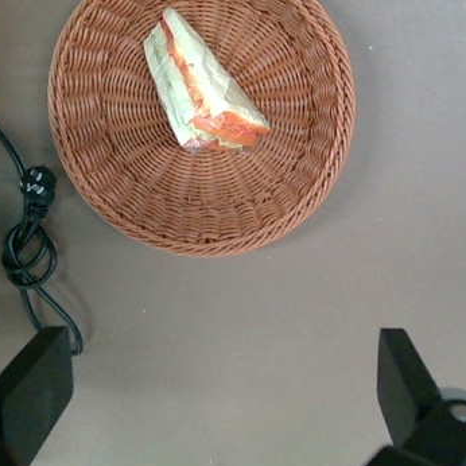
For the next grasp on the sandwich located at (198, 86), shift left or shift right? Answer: left
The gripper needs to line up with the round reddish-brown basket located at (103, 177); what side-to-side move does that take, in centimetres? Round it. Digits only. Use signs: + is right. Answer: -16
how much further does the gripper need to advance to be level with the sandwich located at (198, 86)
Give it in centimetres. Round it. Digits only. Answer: 29
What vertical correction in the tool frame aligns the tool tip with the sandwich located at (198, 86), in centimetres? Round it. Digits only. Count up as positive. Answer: 7
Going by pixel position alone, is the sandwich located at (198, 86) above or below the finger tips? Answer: above
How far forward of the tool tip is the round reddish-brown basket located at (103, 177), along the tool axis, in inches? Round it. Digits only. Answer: 15
